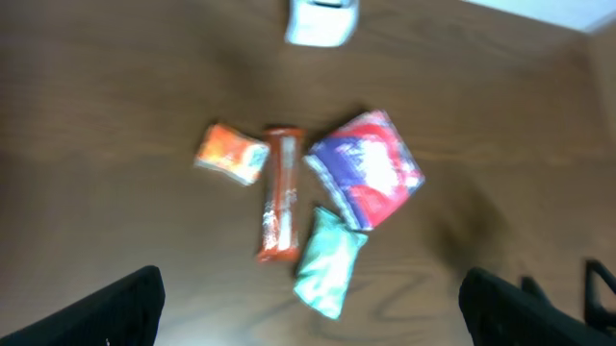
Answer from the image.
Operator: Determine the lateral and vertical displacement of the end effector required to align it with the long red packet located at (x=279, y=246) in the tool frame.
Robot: Left by 3.8 cm, down by 18.3 cm
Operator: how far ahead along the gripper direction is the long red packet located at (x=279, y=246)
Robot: About 24.1 cm
